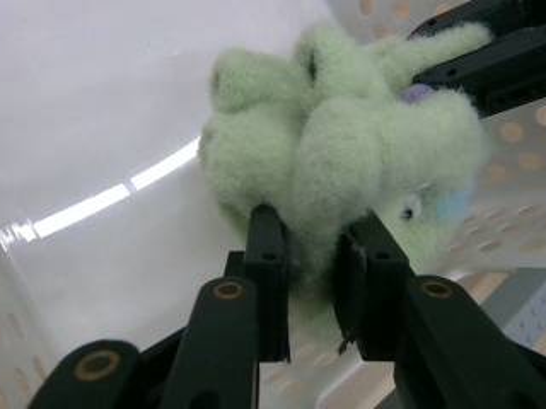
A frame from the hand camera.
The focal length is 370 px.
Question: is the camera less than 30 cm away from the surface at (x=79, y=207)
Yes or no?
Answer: Yes

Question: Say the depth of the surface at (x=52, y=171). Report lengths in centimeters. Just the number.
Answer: 14.5

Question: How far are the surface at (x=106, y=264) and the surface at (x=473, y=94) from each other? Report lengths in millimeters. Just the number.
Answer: 139

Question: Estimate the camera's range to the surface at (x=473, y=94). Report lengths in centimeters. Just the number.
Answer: 10.3

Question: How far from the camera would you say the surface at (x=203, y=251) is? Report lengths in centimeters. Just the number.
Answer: 15.8

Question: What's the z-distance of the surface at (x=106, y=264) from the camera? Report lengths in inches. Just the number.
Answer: 5.7

